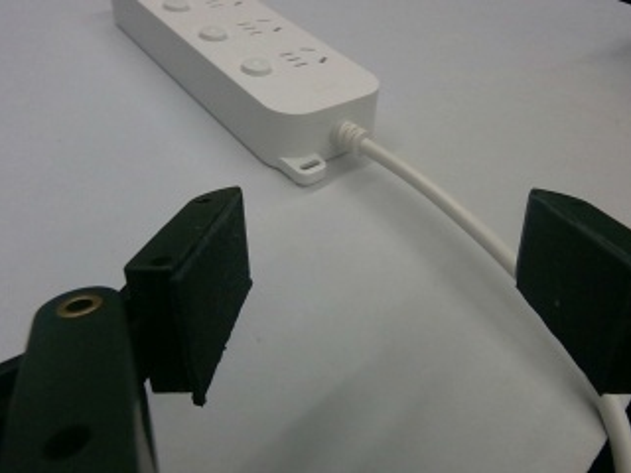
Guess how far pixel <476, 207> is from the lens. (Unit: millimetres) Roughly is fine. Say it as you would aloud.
Two hundred three millimetres.
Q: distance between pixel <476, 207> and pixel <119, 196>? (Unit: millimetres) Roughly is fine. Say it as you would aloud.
One hundred sixty-two millimetres.
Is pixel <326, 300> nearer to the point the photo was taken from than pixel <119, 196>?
Yes.
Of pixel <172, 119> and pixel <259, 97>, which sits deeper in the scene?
Pixel <172, 119>.
